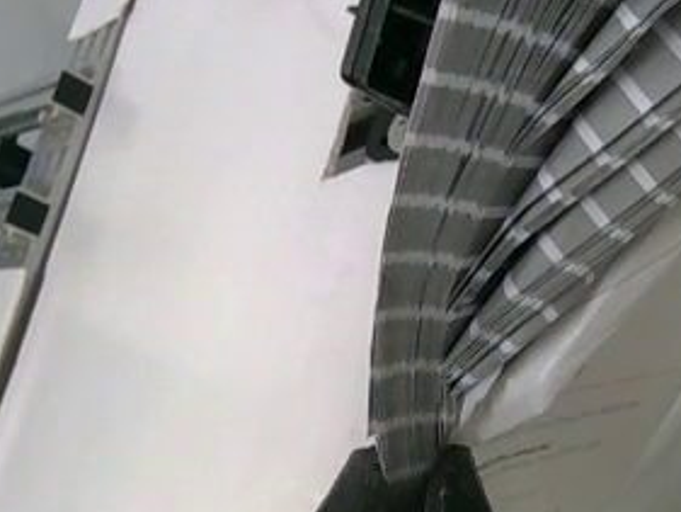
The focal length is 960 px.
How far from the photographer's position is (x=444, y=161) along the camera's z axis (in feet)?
0.42

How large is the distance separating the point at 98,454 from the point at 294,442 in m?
0.20

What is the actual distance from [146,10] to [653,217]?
28.83 inches

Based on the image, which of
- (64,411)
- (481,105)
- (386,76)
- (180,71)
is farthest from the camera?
(180,71)

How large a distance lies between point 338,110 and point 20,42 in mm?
959

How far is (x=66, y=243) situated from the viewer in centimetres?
77.4

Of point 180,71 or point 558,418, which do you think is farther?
point 180,71

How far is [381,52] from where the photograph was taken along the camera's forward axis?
0.820 ft

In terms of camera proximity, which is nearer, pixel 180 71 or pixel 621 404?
pixel 621 404

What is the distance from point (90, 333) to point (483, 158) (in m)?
0.59

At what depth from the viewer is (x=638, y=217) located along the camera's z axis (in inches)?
5.48

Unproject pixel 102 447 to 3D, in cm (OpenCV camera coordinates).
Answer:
(-14.9, 12.2, 61.8)

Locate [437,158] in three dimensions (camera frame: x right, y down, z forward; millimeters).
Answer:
(13, -13, 127)

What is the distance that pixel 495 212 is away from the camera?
134 mm

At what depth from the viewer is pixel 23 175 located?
859 mm

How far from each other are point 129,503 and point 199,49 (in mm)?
329

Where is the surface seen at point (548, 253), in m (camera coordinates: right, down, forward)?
(0.031, 0.000, 0.139)

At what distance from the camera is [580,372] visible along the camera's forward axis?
0.488ft

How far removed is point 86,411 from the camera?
2.142 ft

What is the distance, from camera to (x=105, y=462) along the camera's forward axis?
0.61 metres

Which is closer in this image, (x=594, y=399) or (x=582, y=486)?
(x=594, y=399)

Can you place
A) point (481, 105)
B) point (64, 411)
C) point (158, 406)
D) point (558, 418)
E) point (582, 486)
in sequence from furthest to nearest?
1. point (64, 411)
2. point (158, 406)
3. point (582, 486)
4. point (558, 418)
5. point (481, 105)

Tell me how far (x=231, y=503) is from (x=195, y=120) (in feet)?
0.96
